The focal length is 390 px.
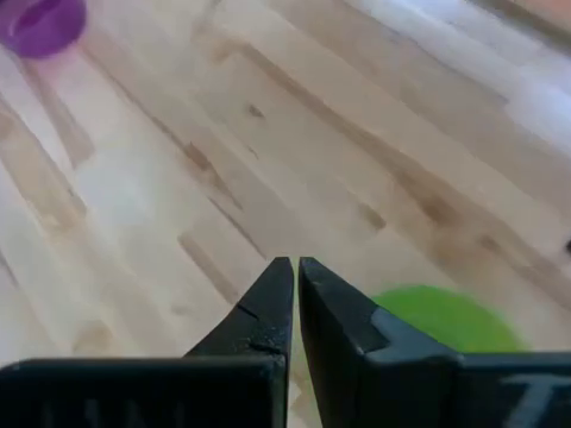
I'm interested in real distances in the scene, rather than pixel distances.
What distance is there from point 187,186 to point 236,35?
0.163 meters

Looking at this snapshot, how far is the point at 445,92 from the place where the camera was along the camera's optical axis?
1.075ft

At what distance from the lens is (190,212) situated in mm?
326

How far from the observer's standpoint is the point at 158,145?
13.85 inches

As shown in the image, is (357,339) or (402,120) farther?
(402,120)

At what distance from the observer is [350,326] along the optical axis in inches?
2.74

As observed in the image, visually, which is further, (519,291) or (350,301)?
(519,291)

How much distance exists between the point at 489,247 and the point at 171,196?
250 millimetres

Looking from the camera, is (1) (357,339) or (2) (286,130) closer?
(1) (357,339)

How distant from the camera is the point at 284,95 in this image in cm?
35.0

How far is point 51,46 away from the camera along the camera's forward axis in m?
0.403

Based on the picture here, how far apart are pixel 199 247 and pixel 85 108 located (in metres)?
0.198

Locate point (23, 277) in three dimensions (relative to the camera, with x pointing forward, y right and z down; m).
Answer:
(0.328, -0.230, 0.056)

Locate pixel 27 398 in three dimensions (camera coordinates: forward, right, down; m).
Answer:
(0.034, -0.023, 0.017)

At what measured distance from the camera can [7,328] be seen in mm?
314

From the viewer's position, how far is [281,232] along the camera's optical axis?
1.012ft

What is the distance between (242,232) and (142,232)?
8.8cm
